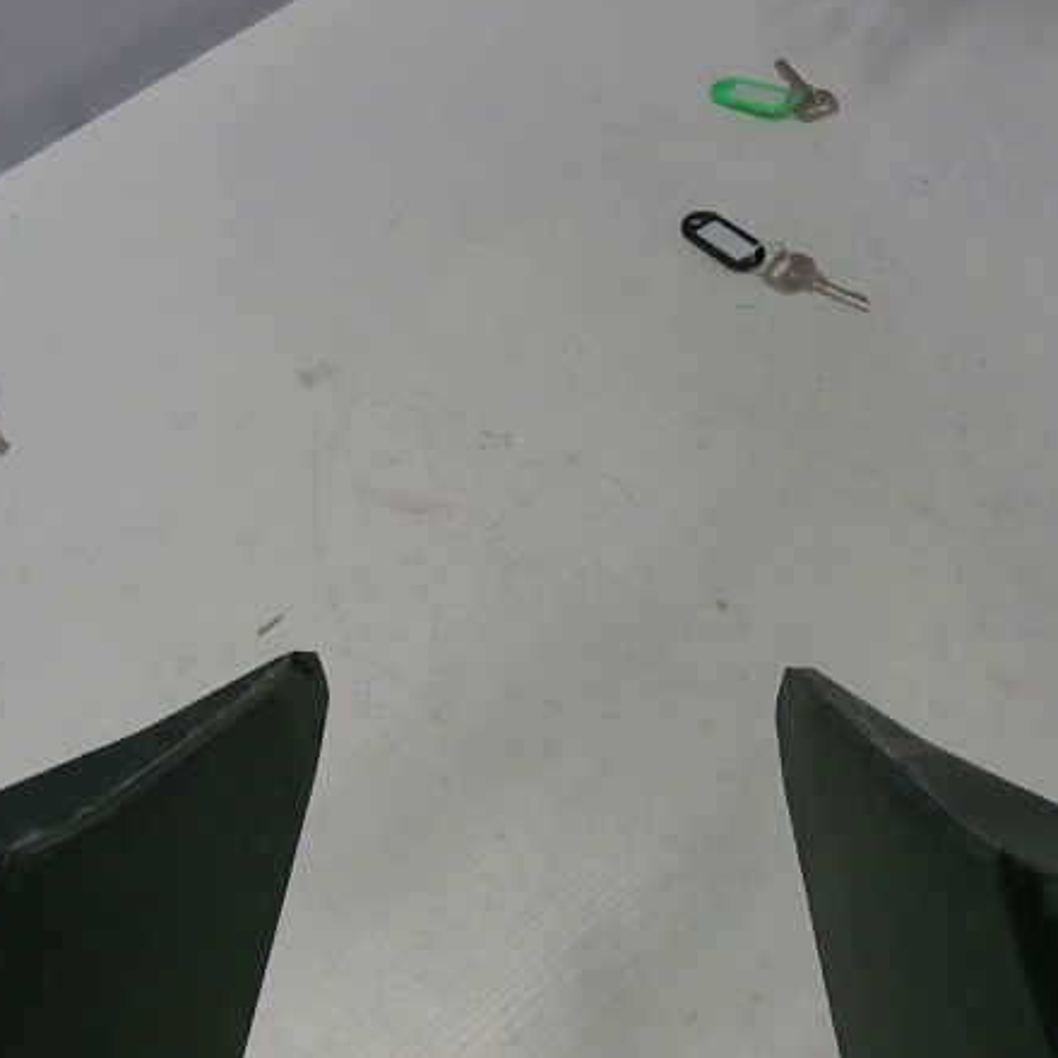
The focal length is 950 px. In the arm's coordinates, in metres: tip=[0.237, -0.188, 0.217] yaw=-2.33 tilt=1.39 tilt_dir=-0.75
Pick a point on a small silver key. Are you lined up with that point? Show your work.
Small silver key: pixel (787, 270)
Going straight down, the gripper lands at: (616, 907)
Gap right in the image ≈ 0.084 m
Gap up in the image ≈ 0.288 m
Image right, in the arm's axes = (cos(yaw), sin(yaw)) = (cos(-2.33), sin(-2.33)) = (-0.688, -0.725)
Image up, in the arm's axes = (-sin(yaw), cos(yaw)) = (0.725, -0.688)
Move = gap right × image right + gap up × image up = 0.084 × (-0.688, -0.725) + 0.288 × (0.725, -0.688) = (0.151, -0.259) m
New position = tip + move = (0.237, -0.188) + (0.151, -0.259) = (0.388, -0.447) m
Length of the move = √(0.151² + (-0.259)²) = 0.300 m
Lined up (within 0.02 m)? 0.300 ≥ 0.02, so no
